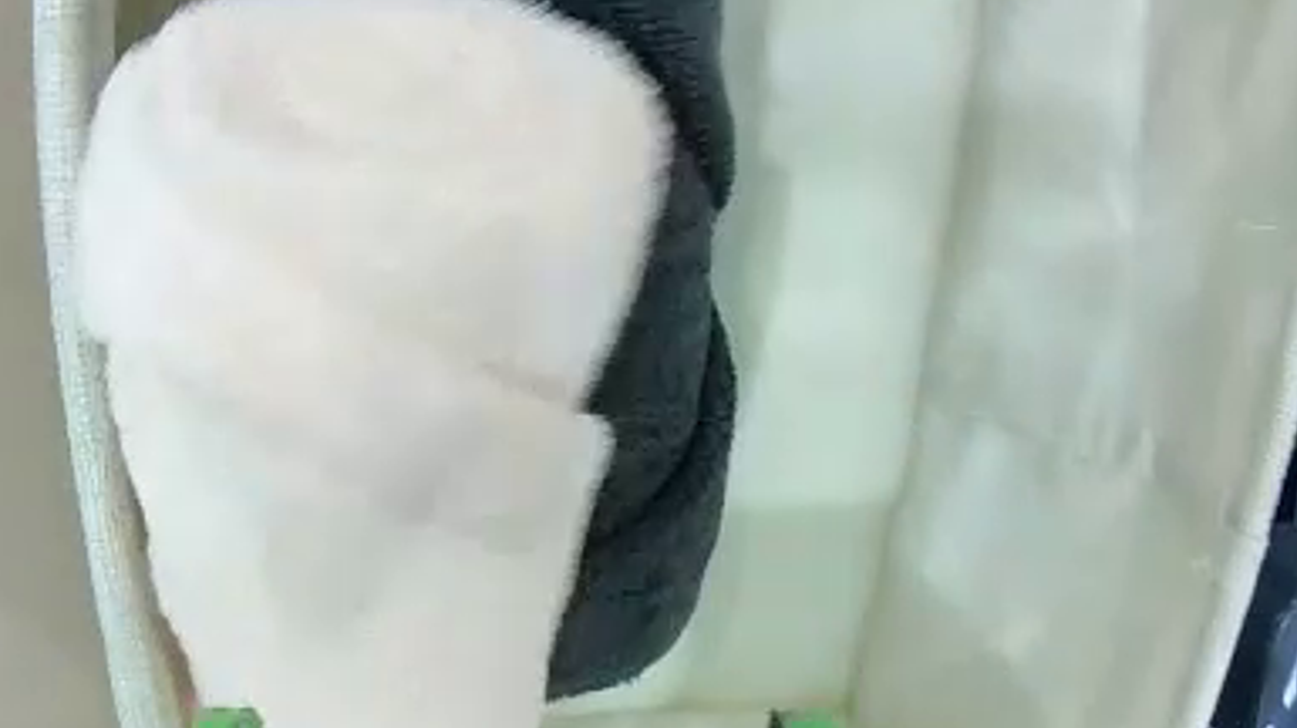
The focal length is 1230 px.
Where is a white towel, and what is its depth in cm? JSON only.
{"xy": [375, 183], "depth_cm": 14.3}
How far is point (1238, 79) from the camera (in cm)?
21.4
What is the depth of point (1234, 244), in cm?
22.4
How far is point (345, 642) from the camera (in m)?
0.17
